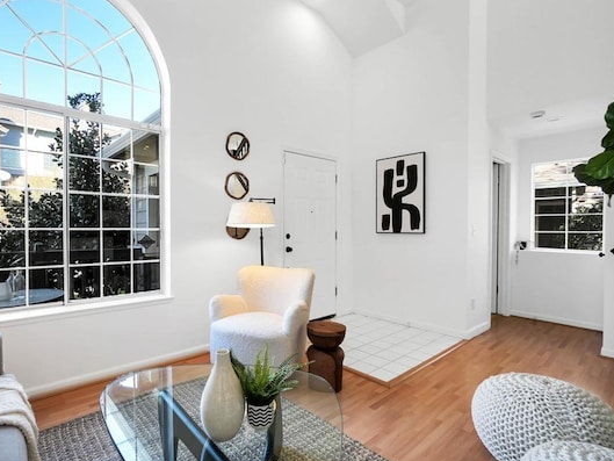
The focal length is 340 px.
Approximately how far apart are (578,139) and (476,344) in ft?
9.23

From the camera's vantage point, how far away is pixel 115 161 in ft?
9.23

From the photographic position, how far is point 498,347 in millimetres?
3481

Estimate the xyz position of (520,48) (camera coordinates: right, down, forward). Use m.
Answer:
(2.20, -1.89, 3.65)

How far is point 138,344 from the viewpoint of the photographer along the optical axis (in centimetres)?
275

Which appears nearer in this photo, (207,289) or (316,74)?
(207,289)

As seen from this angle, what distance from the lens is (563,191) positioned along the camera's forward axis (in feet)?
14.7

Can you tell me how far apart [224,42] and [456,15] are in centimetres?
243

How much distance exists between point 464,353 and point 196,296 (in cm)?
258

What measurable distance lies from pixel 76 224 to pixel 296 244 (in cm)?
221

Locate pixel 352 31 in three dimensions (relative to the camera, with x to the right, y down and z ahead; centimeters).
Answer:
(55, -249, 429)

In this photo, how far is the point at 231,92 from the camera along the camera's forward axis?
131 inches

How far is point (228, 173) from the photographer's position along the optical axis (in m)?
3.31

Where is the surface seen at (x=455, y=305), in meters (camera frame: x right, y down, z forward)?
(1.57, 0.80, 3.73)

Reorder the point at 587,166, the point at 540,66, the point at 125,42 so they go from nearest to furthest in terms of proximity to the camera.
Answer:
the point at 587,166 < the point at 125,42 < the point at 540,66

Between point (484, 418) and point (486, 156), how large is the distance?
298cm

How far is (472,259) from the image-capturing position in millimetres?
3754

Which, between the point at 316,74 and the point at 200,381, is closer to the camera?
the point at 200,381

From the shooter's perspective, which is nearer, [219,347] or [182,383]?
[182,383]

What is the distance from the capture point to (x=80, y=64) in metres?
2.64

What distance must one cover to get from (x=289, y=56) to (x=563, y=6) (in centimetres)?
271

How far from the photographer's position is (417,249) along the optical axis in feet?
13.2

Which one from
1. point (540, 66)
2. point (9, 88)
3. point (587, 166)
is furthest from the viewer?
point (540, 66)
